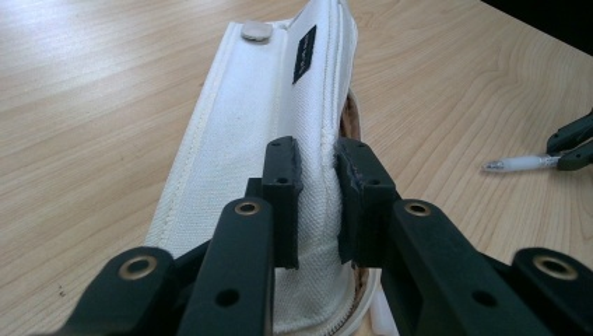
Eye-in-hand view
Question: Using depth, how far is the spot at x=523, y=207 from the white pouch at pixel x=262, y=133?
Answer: 20.5 centimetres

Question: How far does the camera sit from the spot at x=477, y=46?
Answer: 38.0 centimetres

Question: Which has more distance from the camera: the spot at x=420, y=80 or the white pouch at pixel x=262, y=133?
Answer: the spot at x=420, y=80

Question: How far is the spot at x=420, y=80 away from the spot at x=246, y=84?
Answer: 18.0 centimetres

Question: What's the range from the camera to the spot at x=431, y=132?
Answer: 26.0 centimetres

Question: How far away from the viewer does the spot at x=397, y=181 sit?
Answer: 22.0 centimetres

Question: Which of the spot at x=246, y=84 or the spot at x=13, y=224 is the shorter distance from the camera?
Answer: the spot at x=13, y=224

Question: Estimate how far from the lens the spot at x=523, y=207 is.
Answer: 22.9 centimetres

